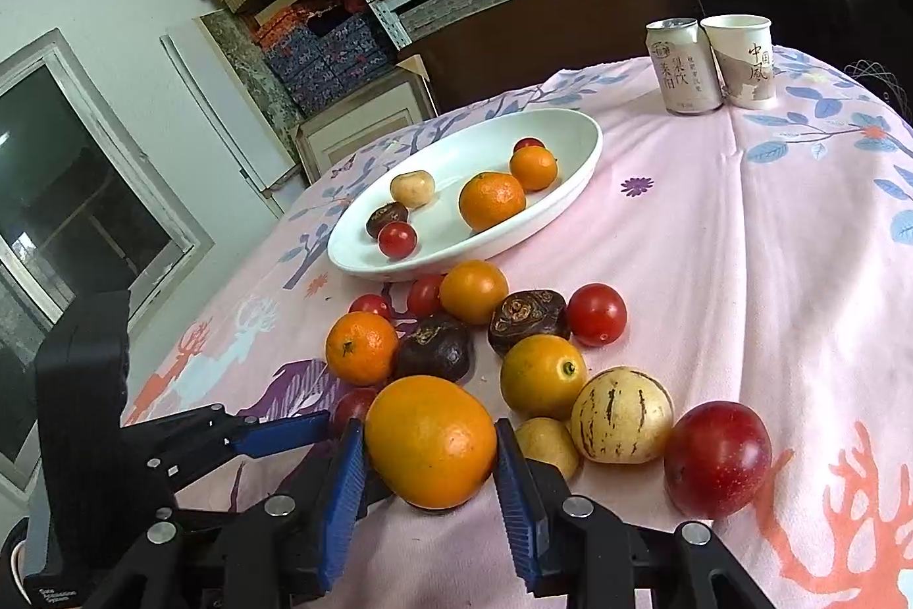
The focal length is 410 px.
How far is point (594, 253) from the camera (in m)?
0.23
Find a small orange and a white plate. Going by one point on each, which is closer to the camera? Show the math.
Small orange: at (363, 340), depth ≈ 22.6 cm
White plate: at (572, 135), depth ≈ 31.0 cm
Comparison: 22.6 < 31.0
Closer: small orange
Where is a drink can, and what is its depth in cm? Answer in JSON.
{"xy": [678, 47], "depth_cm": 24.2}
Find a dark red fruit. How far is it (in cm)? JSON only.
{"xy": [718, 448], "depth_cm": 9.5}
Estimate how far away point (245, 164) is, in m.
1.37
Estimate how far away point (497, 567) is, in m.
0.14
